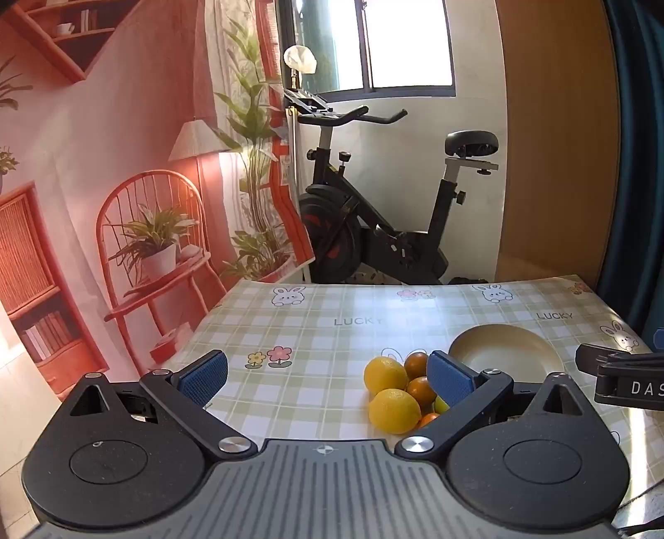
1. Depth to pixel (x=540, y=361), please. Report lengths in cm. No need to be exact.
39 centimetres
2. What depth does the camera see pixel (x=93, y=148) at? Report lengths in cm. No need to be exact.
59 centimetres
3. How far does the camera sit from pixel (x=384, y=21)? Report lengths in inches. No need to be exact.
46 inches
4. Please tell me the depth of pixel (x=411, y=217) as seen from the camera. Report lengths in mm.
1517 millimetres
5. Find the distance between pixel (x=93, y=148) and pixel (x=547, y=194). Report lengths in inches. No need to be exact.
46 inches
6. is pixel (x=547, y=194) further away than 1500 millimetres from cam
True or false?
false
